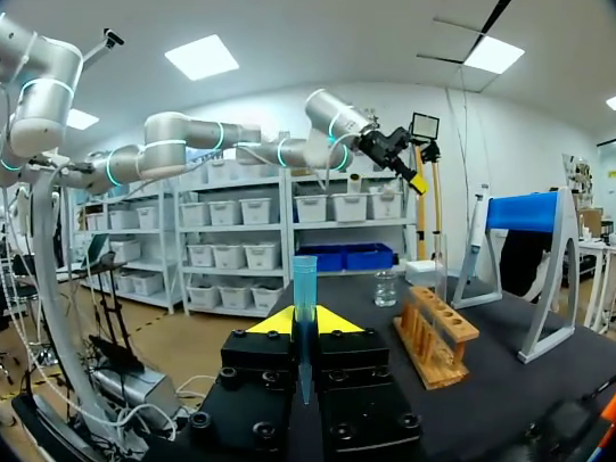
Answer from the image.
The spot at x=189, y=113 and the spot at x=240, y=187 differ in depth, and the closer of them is the spot at x=240, y=187.
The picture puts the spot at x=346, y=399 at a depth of 0.06 meters.
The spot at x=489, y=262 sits 2.35 meters from the camera.
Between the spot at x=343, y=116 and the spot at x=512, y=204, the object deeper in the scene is the spot at x=343, y=116.
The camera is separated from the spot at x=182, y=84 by 2.17 meters.
